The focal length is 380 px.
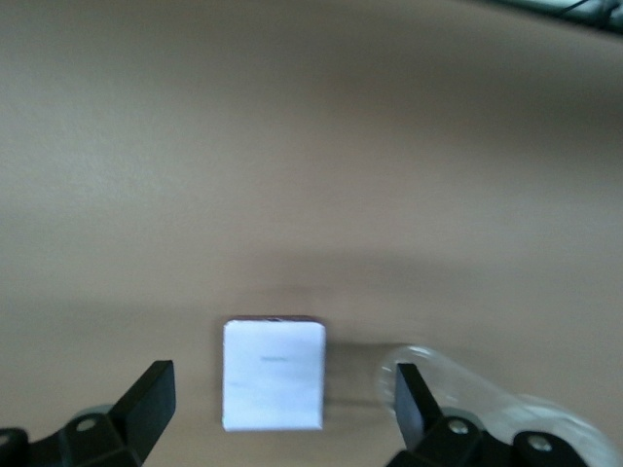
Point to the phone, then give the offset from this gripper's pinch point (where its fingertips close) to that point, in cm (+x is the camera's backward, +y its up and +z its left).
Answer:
(273, 375), offset (-12.4, -4.8, 2.1)

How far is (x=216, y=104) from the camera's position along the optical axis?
28.5 cm

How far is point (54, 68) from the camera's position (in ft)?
0.880

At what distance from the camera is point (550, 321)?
1.089 feet

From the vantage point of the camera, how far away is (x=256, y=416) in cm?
28.8

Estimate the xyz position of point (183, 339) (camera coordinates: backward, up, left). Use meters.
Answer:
(-0.291, -0.081, 0.101)

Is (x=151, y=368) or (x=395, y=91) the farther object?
(x=395, y=91)

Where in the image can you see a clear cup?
(462, 384)

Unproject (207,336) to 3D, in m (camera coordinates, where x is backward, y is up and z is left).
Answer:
(-0.293, -0.079, 0.083)

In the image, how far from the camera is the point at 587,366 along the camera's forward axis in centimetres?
33.9

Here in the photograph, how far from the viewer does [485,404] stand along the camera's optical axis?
327 mm

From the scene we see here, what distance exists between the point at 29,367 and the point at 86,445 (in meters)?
0.237

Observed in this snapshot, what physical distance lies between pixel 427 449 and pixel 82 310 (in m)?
0.273

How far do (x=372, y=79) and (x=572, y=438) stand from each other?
0.365 metres

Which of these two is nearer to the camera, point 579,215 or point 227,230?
point 227,230

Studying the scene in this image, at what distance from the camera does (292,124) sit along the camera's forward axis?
29.3cm

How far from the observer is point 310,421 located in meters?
0.293

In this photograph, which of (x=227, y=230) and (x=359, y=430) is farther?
(x=359, y=430)

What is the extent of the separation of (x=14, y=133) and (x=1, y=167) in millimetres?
26
